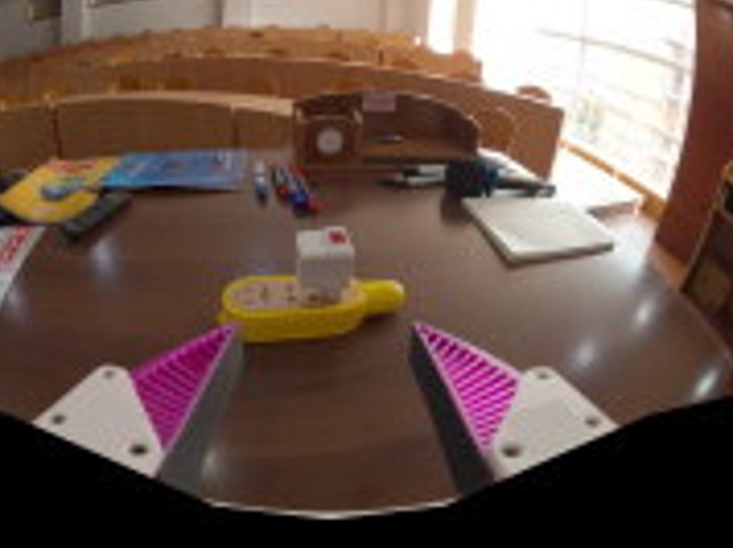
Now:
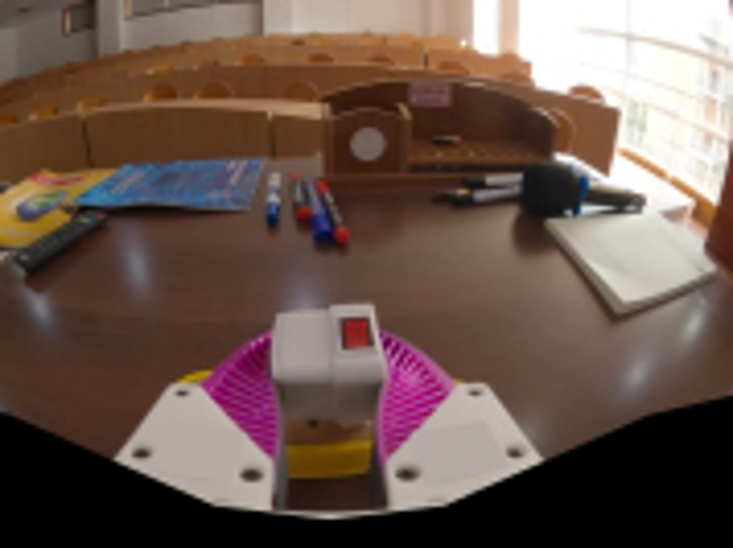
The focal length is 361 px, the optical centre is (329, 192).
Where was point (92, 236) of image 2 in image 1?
[122, 210]
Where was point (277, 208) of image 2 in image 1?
[265, 188]
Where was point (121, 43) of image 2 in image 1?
[83, 31]
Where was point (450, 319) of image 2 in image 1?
[388, 257]
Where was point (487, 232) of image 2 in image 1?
[420, 208]
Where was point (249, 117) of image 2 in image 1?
[213, 110]
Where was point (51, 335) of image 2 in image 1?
[110, 280]
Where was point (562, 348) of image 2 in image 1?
[464, 277]
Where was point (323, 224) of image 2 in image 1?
[299, 198]
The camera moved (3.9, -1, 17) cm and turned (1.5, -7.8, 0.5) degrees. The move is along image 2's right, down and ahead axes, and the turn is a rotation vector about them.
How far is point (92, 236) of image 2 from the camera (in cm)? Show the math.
In image 1: (122, 210)
Lens distortion: too large to triangulate
Estimated depth: about 39.2 cm
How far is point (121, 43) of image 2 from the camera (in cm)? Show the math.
In image 1: (83, 31)
Lens distortion: too large to triangulate
Estimated depth: about 618.2 cm
